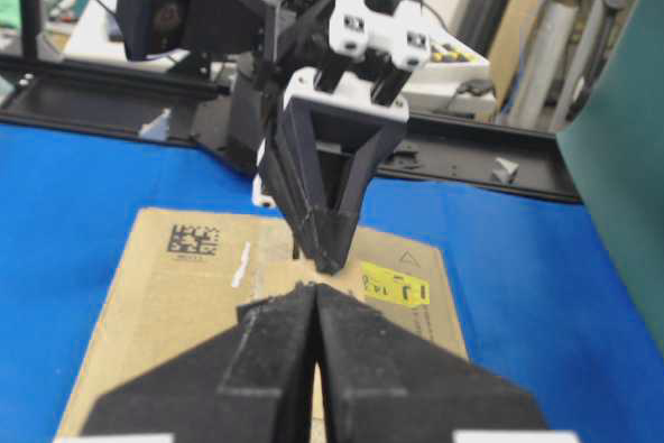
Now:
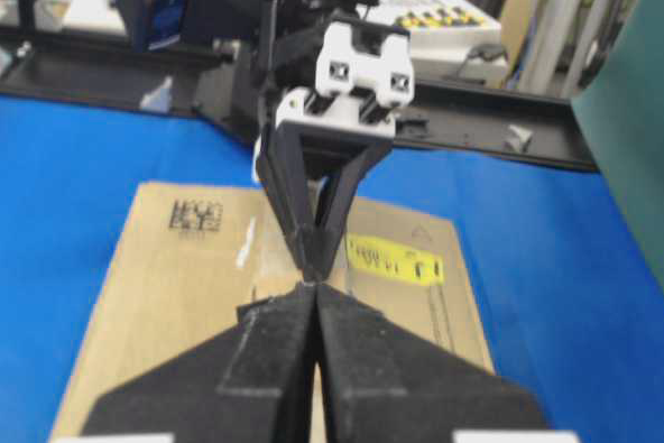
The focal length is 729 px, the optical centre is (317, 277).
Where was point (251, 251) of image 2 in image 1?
[246, 273]
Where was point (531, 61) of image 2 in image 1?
[519, 96]
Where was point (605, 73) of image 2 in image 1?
[587, 109]
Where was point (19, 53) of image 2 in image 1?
[21, 82]
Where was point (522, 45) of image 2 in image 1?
[510, 81]
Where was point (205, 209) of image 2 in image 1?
[202, 234]
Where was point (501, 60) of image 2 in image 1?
[490, 95]
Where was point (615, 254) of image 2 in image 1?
[596, 282]
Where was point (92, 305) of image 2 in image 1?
[90, 325]
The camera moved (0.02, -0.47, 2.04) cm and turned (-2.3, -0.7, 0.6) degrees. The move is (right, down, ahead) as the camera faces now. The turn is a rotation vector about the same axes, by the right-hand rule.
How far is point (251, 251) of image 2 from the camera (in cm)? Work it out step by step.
Match in image 1: (246, 273)
Lens distortion: small
With the camera's turn undone = (246, 273) rotated by (2.3, 0.7, -0.6) degrees = (255, 244)
Parallax in y = 244 - 251 = -7 px, too small to triangulate
Depth by eye: about 42.6 cm
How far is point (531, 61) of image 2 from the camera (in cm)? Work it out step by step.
Match in image 1: (519, 96)
Lens distortion: small
With the camera's turn undone = (519, 96) rotated by (2.3, 0.7, -0.6) degrees = (529, 62)
Parallax in x = 529 - 531 = -2 px, too small to triangulate
Depth by eye: about 250.4 cm
